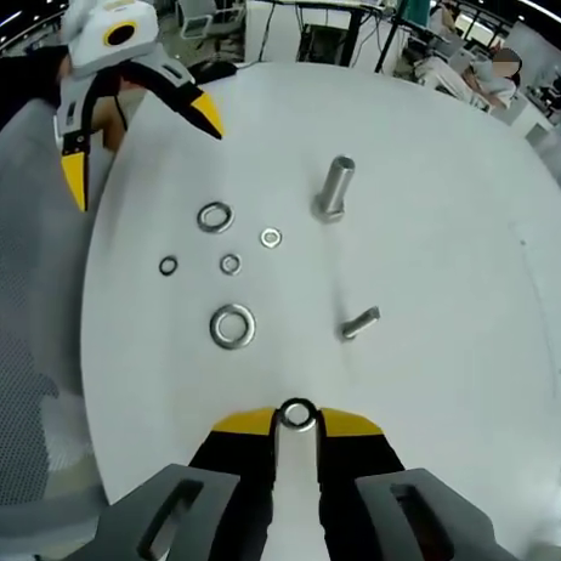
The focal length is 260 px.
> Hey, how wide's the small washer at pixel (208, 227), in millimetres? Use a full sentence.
The small washer at pixel (208, 227) is approximately 33 millimetres in width.
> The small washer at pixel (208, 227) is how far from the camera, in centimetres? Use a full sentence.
The small washer at pixel (208, 227) lies at roughly 22.0 centimetres from the camera.
